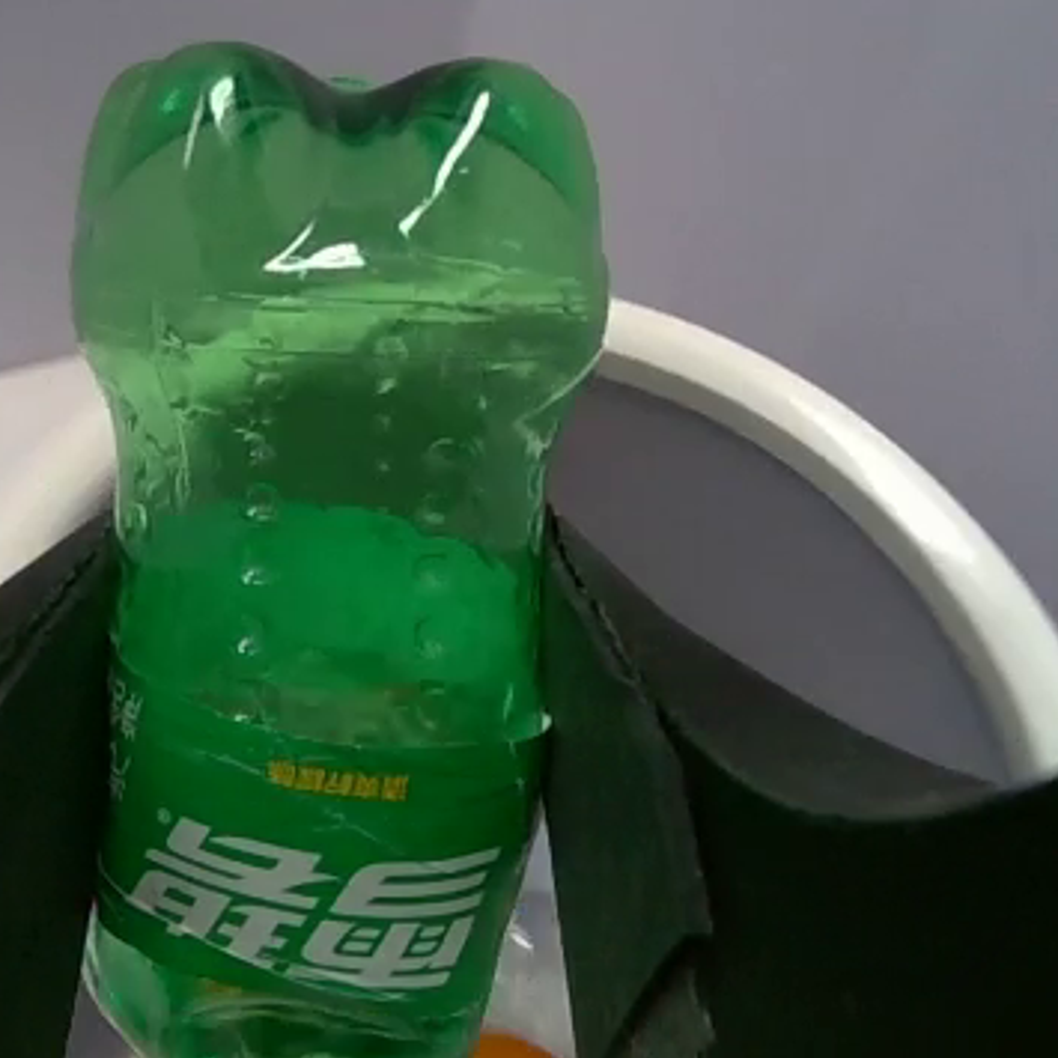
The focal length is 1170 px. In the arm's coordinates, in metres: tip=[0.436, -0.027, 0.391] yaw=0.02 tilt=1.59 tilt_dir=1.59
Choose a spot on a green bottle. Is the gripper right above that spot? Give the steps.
Green bottle: pixel (341, 290)
Where the gripper would land: (335, 544)
Offset right in the picture ≈ -0.002 m
Offset up in the picture ≈ -0.009 m (as if seen from straight overhead; perspective puts the point's pixel above the landing spot)
Picture right, in the arm's axes = (cos(yaw), sin(yaw)) = (cos(0.02), sin(0.02)) = (1.000, 0.020)
Picture up, in the arm's axes = (-sin(yaw), cos(yaw)) = (-0.020, 1.000)
Move = offset right * picture right + offset up * picture up = -0.002 * (1.000, 0.020) + (-0.009) * (-0.020, 1.000) = (-0.002, -0.009) m
Goal = tip + move = (0.436, -0.027) + (-0.002, -0.009) = (0.434, -0.036) m
Distance to move = sqrt((-0.002)^2 + (-0.009)^2) = 0.009 m
Lined up (within 0.02 m)? 0.009 < 0.02, so yes
